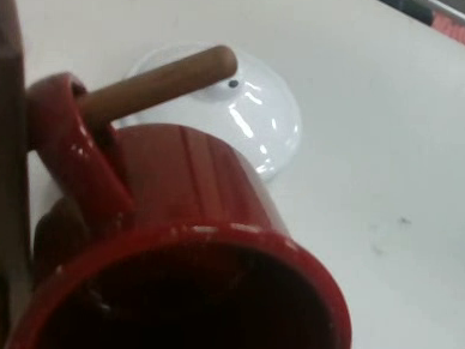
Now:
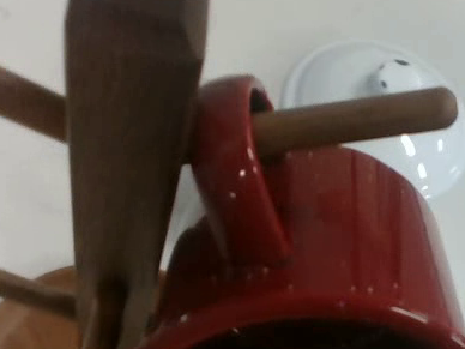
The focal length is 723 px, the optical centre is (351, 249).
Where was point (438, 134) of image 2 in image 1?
[269, 113]
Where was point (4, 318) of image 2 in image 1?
out of view
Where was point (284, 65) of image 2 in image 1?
[115, 80]
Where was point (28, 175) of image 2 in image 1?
out of view
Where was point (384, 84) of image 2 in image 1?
hidden
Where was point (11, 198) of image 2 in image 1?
out of view
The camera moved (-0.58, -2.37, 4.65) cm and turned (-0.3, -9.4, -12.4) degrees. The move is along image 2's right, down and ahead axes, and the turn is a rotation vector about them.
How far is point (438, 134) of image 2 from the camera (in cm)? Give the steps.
In image 1: (269, 113)
Lens distortion: small
Corrected for the turn = (269, 113) rotated by (0.3, 9.4, 12.4) degrees = (419, 108)
Disparity in y = 108 - 134 = -26 px
Pixels from centre = 108 - 249 = -141 px
Depth = (focal length · move down - pixels from centre · move ahead) / disparity = (723 · (-2.37) - (-141) · 4.65) / (-26) = (-1713.51 - (-655.65)) / (-26) = -1057.86 / (-26) = 40.7 cm
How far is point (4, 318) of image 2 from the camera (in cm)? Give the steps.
In image 1: out of view, so can't triangulate
Depth ≈ 38.9 cm
